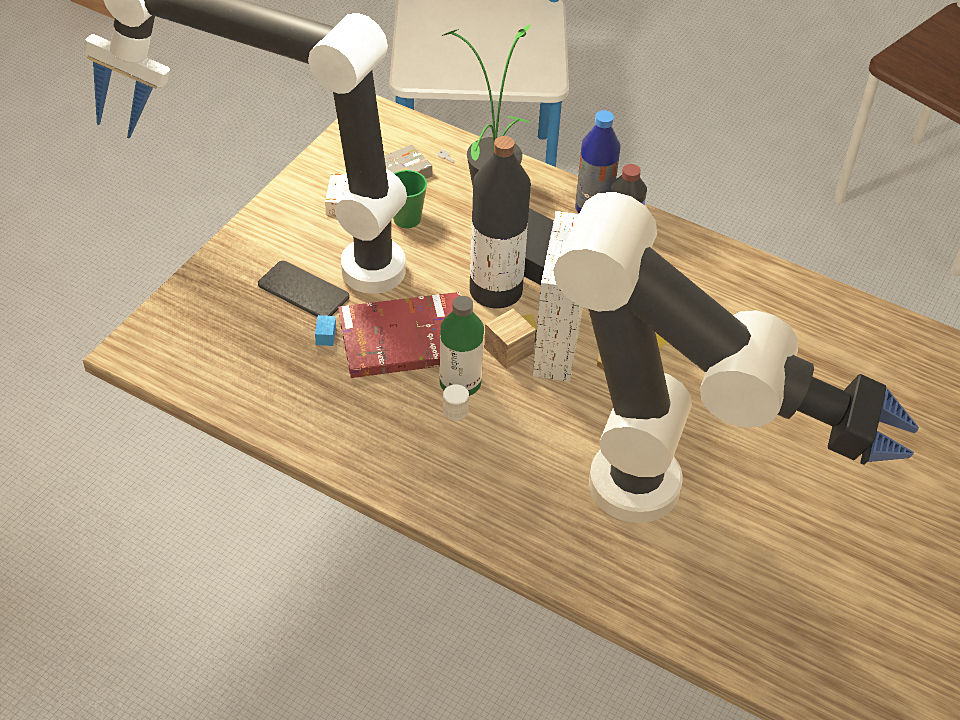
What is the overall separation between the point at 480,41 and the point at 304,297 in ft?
4.908

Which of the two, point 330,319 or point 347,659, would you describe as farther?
point 347,659

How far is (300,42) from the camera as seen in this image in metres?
2.077

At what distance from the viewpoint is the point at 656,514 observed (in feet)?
6.725

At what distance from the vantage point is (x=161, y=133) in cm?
405.0

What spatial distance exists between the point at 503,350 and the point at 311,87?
219.7 cm

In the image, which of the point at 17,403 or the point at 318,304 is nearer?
the point at 318,304

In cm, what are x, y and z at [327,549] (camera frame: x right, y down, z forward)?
(-33.3, 41.4, 313.7)

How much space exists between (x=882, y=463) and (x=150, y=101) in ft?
8.808

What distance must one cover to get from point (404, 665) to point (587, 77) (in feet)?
6.687

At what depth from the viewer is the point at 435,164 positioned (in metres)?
2.567

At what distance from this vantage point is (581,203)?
2471 millimetres

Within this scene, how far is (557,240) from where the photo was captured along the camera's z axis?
7.035 feet

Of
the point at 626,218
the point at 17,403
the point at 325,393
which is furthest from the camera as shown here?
the point at 17,403

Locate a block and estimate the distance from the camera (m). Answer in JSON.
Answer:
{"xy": [325, 330], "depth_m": 2.257}

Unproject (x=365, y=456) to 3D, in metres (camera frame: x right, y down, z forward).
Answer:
(-0.170, 0.143, 2.126)

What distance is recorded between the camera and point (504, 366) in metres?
2.249

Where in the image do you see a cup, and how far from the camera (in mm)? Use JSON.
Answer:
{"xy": [413, 198], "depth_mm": 2394}

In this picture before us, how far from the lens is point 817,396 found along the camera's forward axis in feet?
5.930
